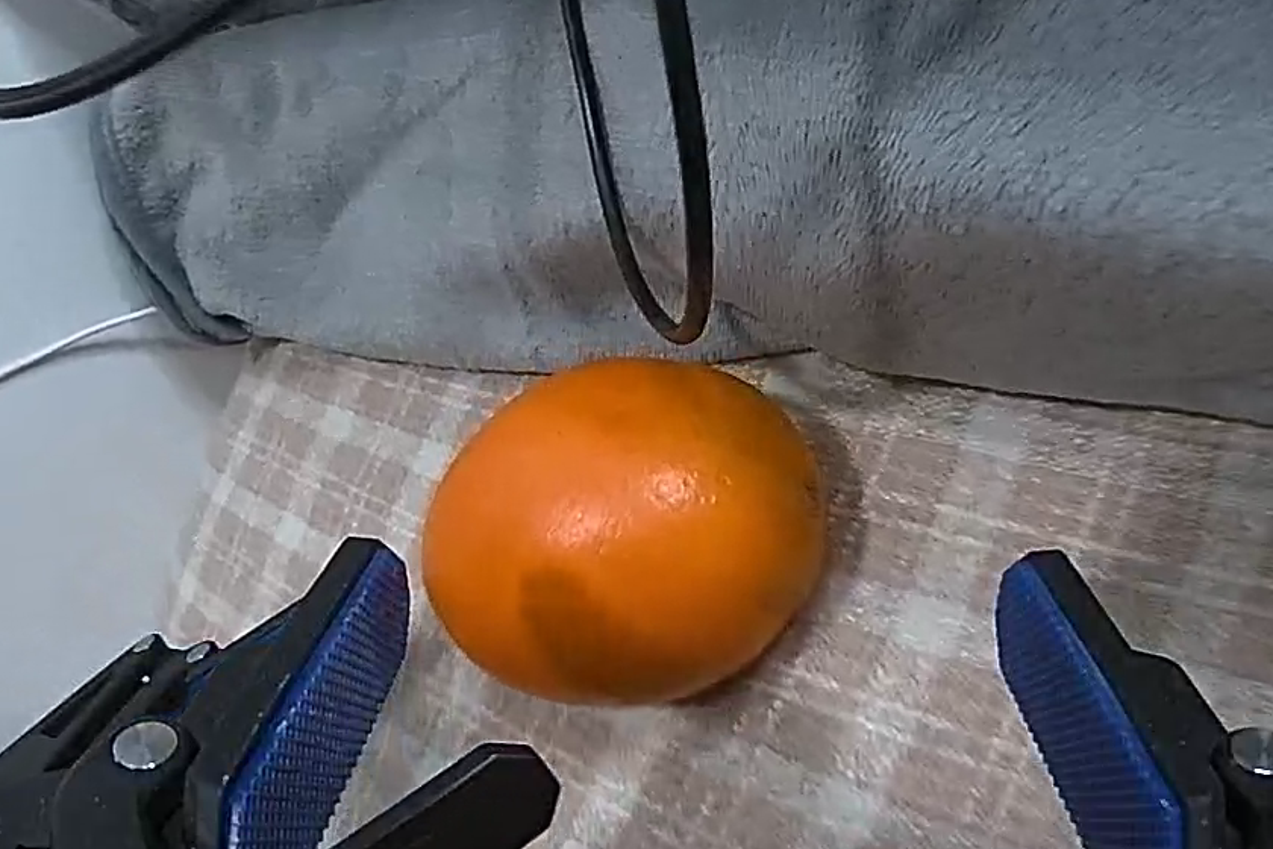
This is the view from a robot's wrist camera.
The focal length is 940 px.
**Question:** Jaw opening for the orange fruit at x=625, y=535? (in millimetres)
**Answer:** Roughly 73 mm.

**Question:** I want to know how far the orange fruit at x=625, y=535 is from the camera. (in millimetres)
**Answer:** The depth is 145 mm.

